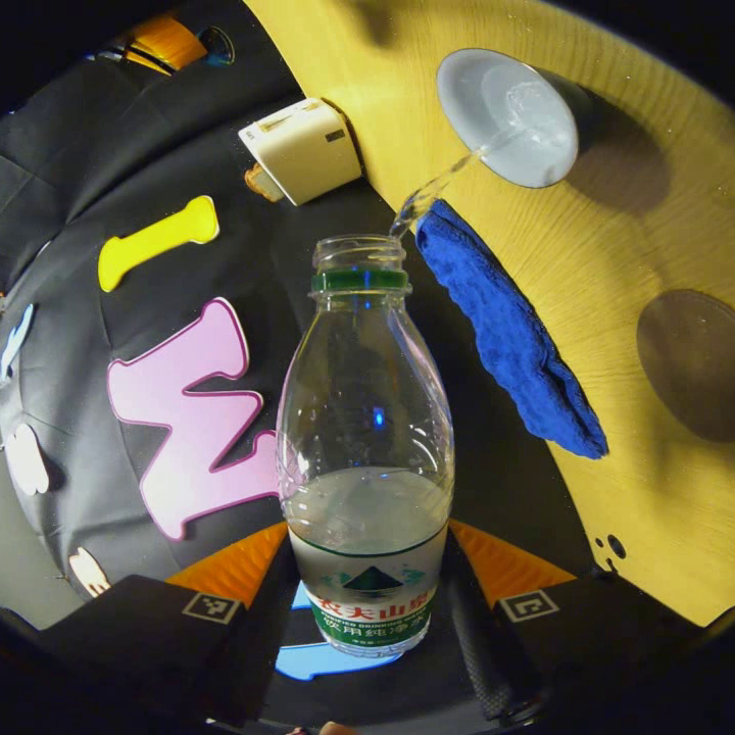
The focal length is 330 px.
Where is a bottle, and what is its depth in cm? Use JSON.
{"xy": [366, 447], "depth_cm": 9.0}
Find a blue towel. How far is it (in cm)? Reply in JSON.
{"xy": [526, 365], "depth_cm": 30.8}
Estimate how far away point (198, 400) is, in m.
0.441
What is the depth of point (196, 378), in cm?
45.0
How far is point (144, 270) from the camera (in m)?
0.503
